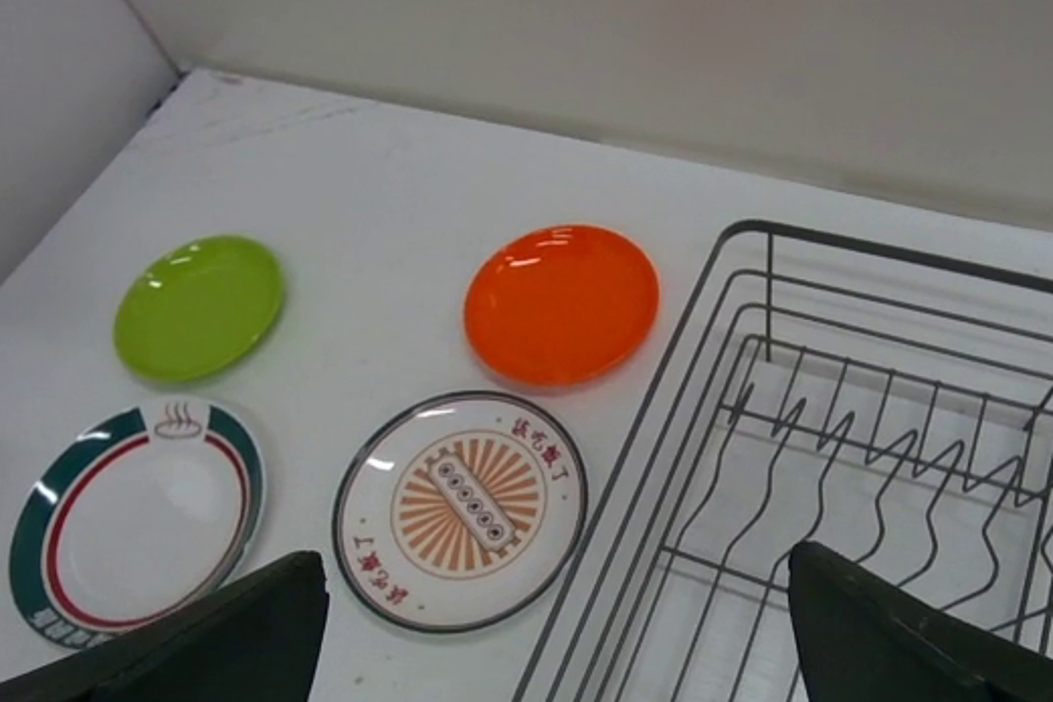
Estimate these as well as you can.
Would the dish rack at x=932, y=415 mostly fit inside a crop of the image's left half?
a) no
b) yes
a
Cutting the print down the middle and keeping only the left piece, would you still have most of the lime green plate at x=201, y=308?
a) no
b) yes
b
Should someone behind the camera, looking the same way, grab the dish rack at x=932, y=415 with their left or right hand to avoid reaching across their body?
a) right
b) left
a
